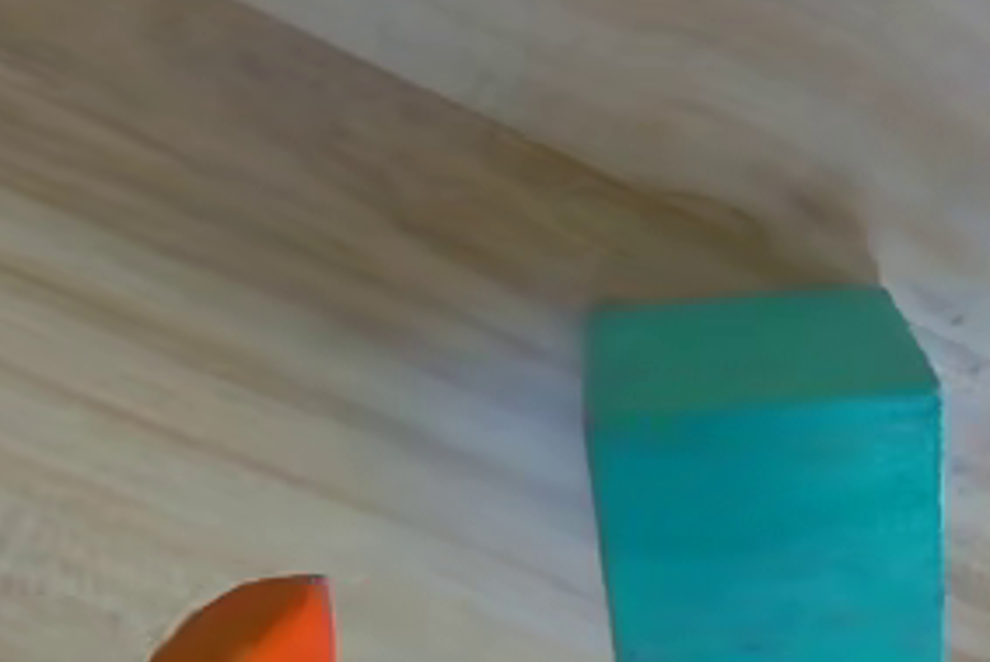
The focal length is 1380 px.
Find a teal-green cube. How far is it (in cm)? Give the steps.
Position in the image: (764, 425)
Endpoints: (601, 512), (939, 484)
Apparent size = sqrt((939 - 601)**2 + (512 - 484)**2) = 339 px
Real size ~ 3.9 cm
Depth = focal length * real size / apparent size = 1380 * 3.9 / 339 = 15.9 cm
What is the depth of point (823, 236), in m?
0.185
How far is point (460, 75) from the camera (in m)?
0.175
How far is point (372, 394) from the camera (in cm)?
19.4
